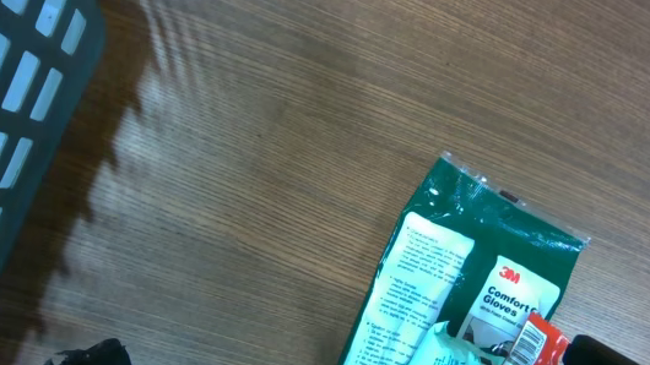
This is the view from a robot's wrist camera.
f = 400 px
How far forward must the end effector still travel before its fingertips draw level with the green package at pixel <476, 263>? Approximately 16.0 centimetres.
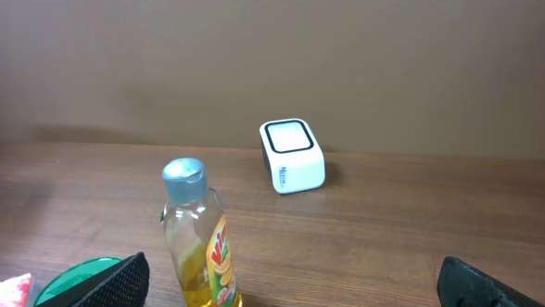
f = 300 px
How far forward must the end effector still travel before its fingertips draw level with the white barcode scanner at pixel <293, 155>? Approximately 37.1 centimetres.
